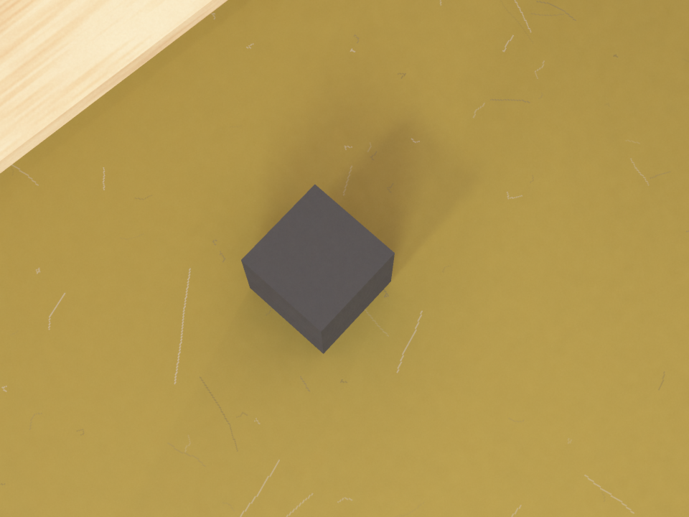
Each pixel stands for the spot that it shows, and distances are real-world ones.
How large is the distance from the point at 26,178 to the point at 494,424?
144 mm

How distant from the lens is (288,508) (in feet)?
0.978

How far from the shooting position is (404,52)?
33.4cm

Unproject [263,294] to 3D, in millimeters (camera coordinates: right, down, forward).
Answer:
(-21, 9, 304)

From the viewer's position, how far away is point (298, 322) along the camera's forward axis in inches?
11.78

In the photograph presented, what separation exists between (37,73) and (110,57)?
0.82 inches

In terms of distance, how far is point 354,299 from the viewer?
289 mm

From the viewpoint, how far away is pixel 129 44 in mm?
328

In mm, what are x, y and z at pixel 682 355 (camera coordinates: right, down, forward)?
(90, 26, 309)

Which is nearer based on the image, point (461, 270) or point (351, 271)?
point (351, 271)

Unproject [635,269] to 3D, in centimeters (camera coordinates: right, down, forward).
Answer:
(7.9, 0.3, 31.5)

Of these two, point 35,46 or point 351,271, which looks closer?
point 351,271

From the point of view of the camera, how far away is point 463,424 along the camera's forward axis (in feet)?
0.997

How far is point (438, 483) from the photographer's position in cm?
30.0

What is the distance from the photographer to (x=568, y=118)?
328 mm

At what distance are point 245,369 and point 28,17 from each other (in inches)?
4.67

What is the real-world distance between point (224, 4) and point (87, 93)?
48mm

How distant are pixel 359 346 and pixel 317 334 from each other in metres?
0.022

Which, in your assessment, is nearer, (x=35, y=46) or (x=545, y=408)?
(x=545, y=408)

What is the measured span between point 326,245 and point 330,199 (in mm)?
12

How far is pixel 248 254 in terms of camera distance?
289 mm
